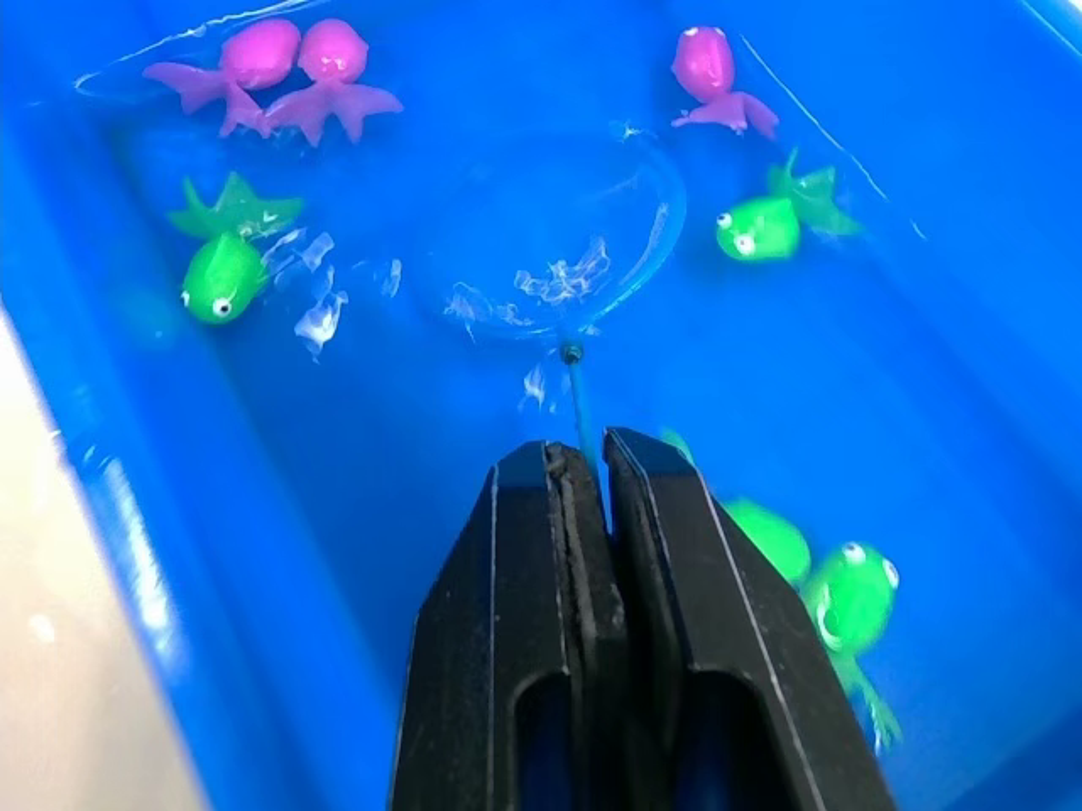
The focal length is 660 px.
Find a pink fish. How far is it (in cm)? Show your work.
Pixel: (332, 59)
Edges: (273, 126), (366, 62)
Span in the image = √((366 - 273)² + (126 - 62)²) = 113 px
Actual span ≈ 3.1 cm
Depth = focal length × actual span / span in the image = 660 × 3.1 / 113 = 18.1 cm
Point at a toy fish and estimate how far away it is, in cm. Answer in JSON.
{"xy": [257, 58], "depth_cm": 17.6}
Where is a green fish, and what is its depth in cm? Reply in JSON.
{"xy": [761, 228], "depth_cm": 16.8}
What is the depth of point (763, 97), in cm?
18.9
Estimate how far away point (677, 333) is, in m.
0.168
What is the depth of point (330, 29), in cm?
17.8
